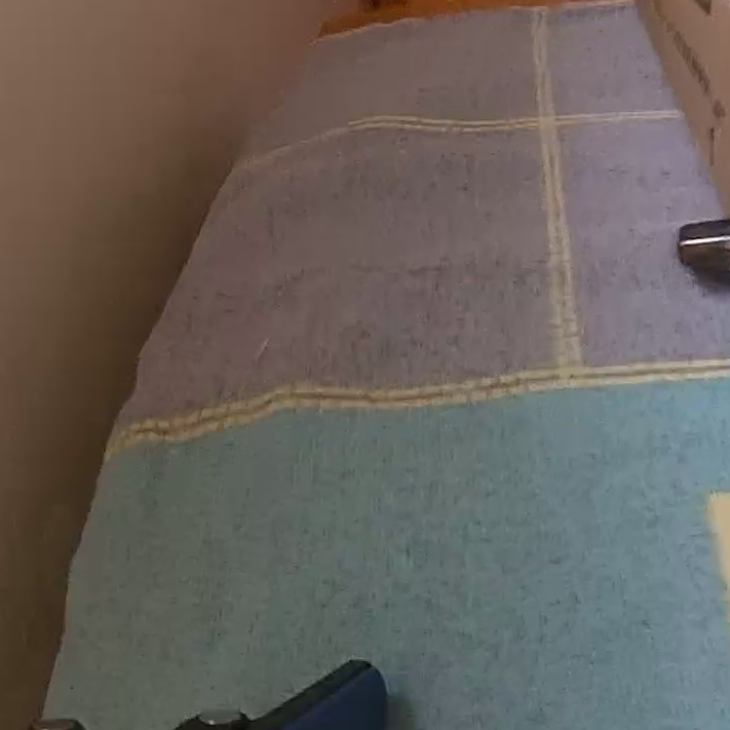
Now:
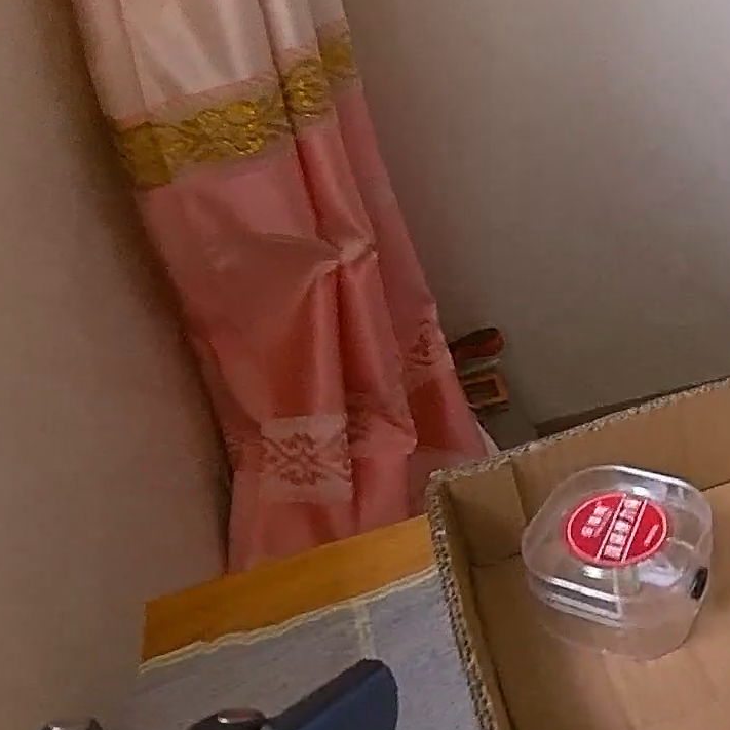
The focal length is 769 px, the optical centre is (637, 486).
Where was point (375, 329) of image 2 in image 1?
out of view
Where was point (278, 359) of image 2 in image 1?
out of view
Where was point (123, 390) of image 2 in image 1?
out of view
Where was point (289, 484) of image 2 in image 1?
hidden
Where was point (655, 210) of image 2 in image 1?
out of view
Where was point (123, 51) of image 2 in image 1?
out of view
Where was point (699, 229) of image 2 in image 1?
out of view
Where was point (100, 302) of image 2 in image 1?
out of view
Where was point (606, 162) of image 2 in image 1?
out of view
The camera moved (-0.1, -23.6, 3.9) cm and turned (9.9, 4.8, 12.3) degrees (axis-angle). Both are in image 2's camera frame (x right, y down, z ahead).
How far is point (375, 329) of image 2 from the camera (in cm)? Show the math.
Match in image 1: out of view, so can't triangulate
Depth by eye ≈ 66.1 cm
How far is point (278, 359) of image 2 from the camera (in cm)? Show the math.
Match in image 1: out of view, so can't triangulate
Depth by eye ≈ 63.9 cm
